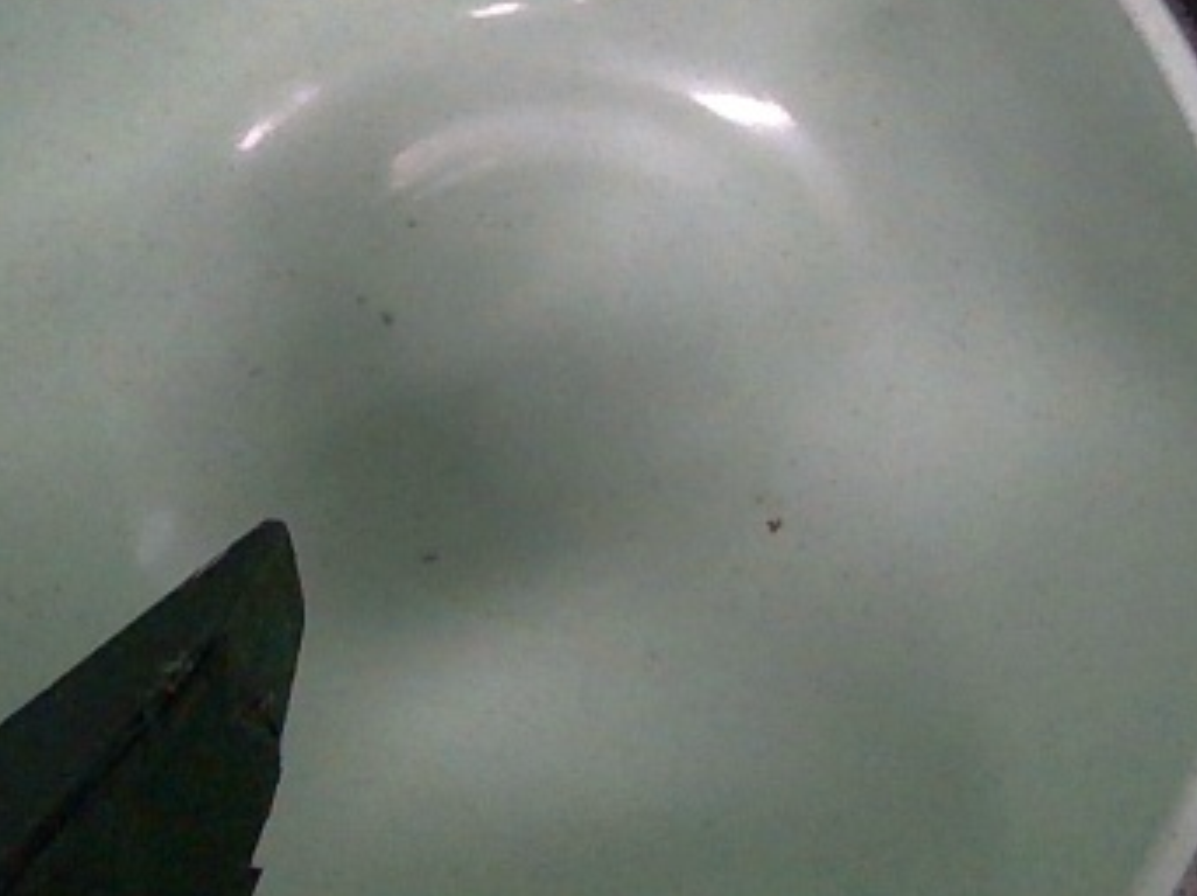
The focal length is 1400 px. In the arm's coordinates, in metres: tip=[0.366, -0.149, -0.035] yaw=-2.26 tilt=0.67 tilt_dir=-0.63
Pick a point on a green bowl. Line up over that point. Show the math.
Green bowl: at (495, 106)
Where the gripper would land: (815, 519)
Offset right in the picture ~ -0.039 m
Offset up in the picture ~ 0.048 m
Picture right, in the arm's axes = (cos(yaw), sin(yaw)) = (cos(-2.26), sin(-2.26)) = (-0.636, -0.772)
Picture up, in the arm's axes = (-sin(yaw), cos(yaw)) = (0.772, -0.636)
Move = offset right * picture right + offset up * picture up = -0.039 * (-0.636, -0.772) + 0.048 * (0.772, -0.636) = (0.062, 0.000) m
Target = tip + move = (0.366, -0.149) + (0.062, 0.000) = (0.428, -0.149) m
Distance to move = sqrt(0.062**2 + 0.000**2) = 0.062 m
Already lined up (within 0.02 m)? 0.062 >= 0.02, so no
